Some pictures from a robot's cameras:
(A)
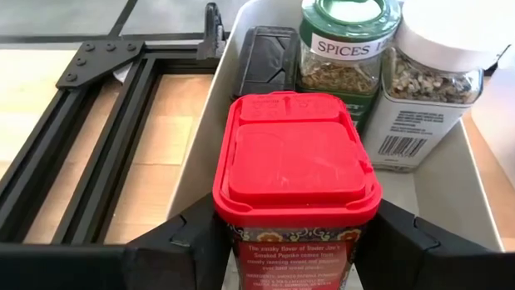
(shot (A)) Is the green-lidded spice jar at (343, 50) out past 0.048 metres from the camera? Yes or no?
yes
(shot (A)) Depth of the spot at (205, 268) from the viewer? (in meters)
~0.067 metres
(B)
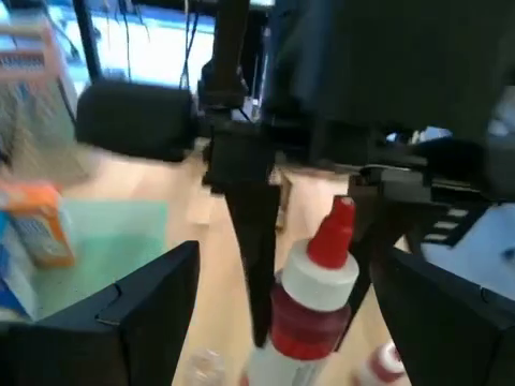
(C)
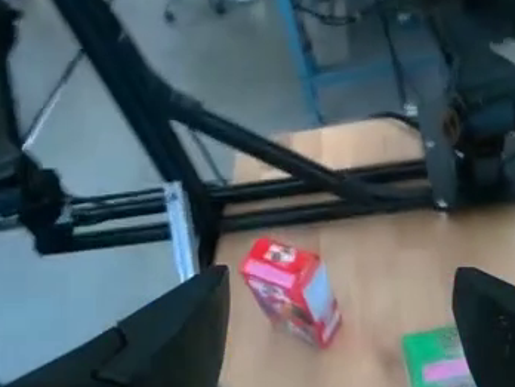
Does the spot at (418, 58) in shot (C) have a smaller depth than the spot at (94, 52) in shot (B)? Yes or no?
yes
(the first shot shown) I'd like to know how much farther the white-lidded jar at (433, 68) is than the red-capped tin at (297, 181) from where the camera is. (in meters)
~0.043 metres
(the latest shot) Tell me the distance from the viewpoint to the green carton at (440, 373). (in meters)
~0.336 metres
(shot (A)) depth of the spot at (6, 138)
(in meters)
~0.225 metres
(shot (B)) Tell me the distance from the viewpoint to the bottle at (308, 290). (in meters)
~0.124 metres
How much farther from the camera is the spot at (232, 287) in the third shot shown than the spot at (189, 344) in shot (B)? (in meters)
0.183 metres
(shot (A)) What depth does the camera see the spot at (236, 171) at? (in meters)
~0.075 metres
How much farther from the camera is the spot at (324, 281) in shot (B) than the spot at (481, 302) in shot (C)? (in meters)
0.034 metres
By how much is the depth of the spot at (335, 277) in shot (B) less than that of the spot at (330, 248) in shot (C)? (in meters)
0.473 metres
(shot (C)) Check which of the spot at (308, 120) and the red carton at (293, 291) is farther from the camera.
the spot at (308, 120)
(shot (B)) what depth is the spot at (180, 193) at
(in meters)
~0.603 metres
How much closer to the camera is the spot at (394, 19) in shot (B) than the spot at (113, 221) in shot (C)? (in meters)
0.670 metres
